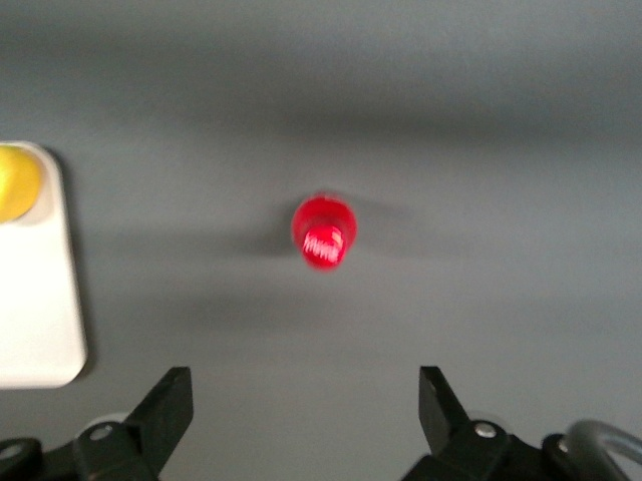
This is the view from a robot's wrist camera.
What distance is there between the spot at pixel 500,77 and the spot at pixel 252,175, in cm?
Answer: About 26.8cm, straight-line.
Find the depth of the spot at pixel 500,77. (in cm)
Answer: Roughly 38.4cm from the viewpoint.
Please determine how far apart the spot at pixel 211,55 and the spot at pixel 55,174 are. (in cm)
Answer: Best guess: 20.0cm.
